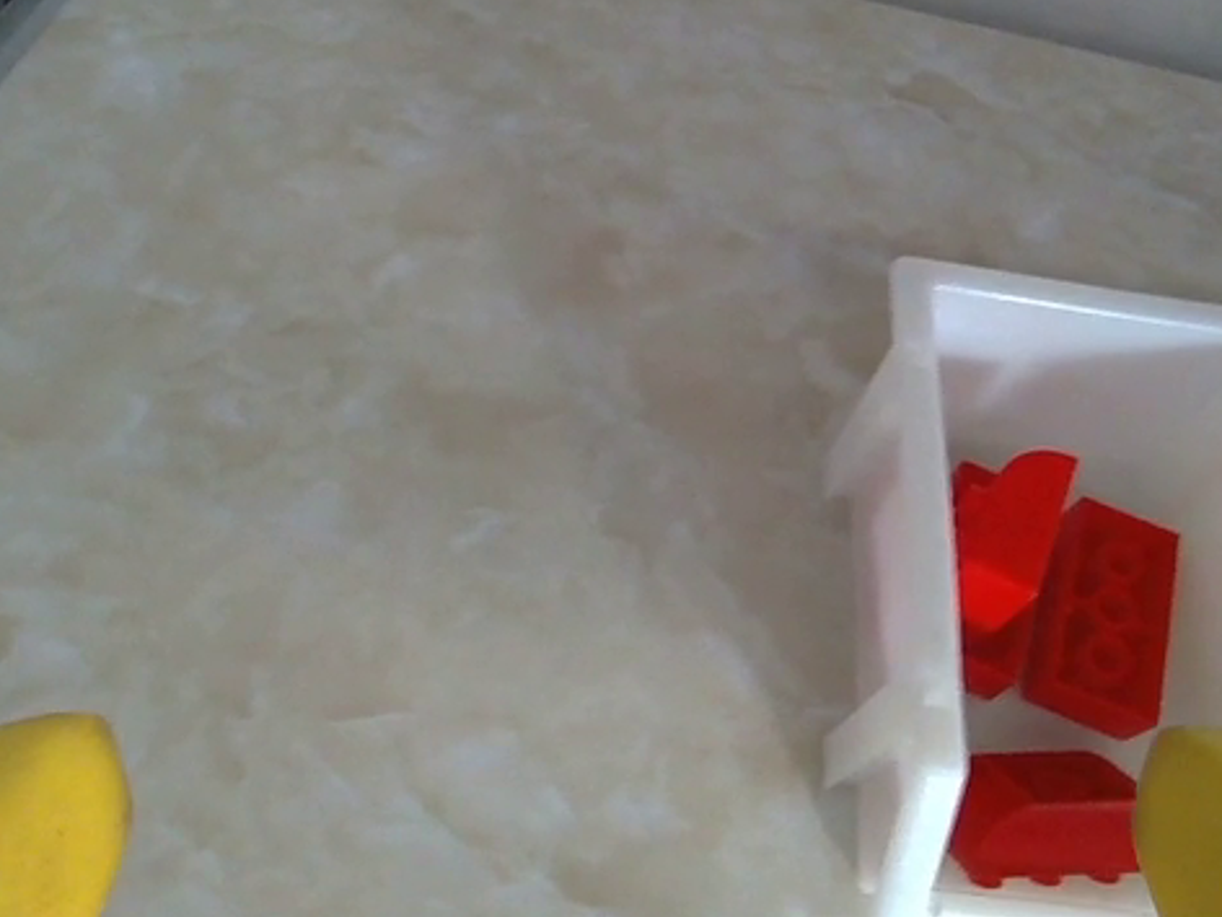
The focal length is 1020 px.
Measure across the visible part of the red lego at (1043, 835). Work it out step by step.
True size ≈ 3.6 cm
Opposite edges: (1041, 751), (1045, 883)
Size in pixels = √((1045 − 1041)² + (883 − 751)²) = 132 px
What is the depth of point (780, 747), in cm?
29.0
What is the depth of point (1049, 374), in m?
0.298
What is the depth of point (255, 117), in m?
0.395
